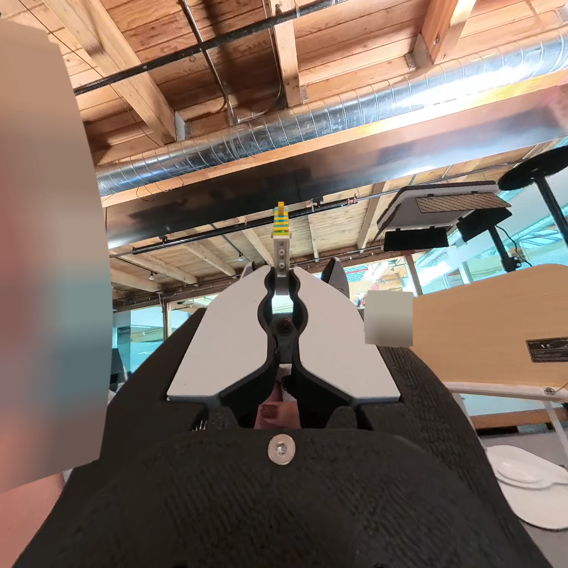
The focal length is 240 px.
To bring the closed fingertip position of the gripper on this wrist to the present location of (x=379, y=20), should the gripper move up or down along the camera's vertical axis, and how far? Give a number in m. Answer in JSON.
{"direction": "up", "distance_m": 2.158}

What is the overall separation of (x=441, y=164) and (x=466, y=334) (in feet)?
7.558

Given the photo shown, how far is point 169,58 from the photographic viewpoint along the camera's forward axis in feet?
5.054

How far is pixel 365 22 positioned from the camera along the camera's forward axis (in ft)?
6.424

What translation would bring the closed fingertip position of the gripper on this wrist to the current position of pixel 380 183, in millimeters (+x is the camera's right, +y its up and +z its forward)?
(1566, 1614, 3717)

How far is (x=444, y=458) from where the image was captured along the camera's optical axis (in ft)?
0.170

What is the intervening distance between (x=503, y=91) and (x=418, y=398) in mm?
3328

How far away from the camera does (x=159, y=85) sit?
85.63 inches

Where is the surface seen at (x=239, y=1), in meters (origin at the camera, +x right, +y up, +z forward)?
(-0.325, 2.044, 1.727)

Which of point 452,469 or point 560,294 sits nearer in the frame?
point 452,469

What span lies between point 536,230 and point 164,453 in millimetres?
6345

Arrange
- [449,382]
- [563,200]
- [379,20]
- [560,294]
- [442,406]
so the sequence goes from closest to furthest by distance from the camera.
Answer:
1. [442,406]
2. [560,294]
3. [449,382]
4. [379,20]
5. [563,200]

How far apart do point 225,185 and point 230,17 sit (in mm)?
1224

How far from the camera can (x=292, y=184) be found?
2372 mm

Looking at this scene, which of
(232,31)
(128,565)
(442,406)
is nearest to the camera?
(128,565)

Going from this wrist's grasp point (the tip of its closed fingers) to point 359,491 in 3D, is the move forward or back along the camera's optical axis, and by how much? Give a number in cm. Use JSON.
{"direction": "back", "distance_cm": 10.0}

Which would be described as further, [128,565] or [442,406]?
[442,406]

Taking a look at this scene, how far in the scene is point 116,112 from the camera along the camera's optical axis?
2343mm

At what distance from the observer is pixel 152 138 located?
259.3cm

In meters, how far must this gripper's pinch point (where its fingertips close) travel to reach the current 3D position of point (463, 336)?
0.563

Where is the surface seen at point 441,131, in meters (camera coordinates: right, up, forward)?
(1.489, 1.439, 2.253)

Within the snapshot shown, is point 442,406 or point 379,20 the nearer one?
point 442,406

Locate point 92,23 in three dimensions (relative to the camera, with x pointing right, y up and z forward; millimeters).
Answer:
(-1222, 1660, 1520)

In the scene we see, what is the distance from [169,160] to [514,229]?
5.913 meters

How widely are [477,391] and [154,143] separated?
327.6 cm

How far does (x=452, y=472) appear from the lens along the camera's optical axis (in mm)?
49

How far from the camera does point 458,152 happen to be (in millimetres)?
2171
